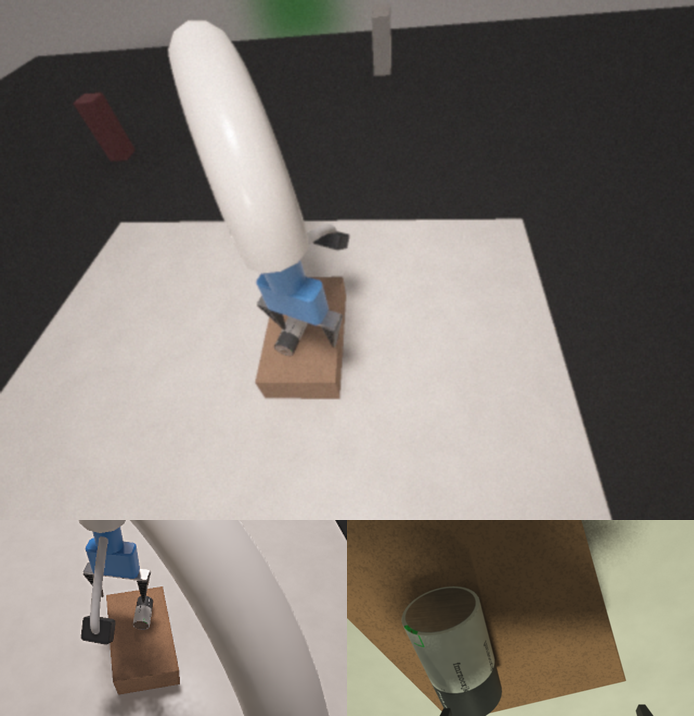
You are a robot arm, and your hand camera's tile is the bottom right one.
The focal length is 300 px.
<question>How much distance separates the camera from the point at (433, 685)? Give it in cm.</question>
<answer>14.2 centimetres</answer>
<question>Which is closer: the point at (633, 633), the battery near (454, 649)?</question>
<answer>The battery near (454, 649)</answer>
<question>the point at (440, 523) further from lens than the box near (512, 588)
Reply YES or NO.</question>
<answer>NO</answer>
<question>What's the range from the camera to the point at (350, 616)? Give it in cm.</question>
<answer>15.1 centimetres</answer>
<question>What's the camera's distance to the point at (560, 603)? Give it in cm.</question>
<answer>14.6 centimetres</answer>
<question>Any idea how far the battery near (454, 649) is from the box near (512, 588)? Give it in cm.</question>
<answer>4.0 centimetres</answer>
